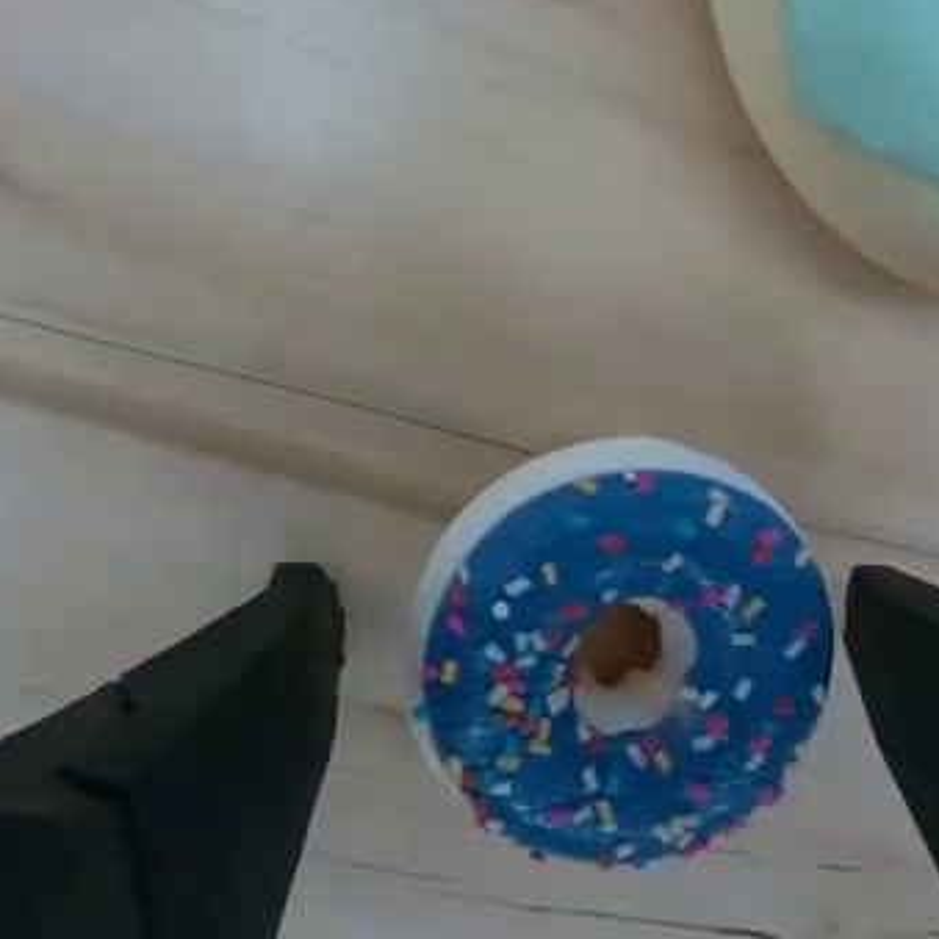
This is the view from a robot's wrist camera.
A gripper closing on the blue donut at (627, 799) needs an opening of about 4.0 cm.
The depth of the blue donut at (627, 799) is 8.8 cm.
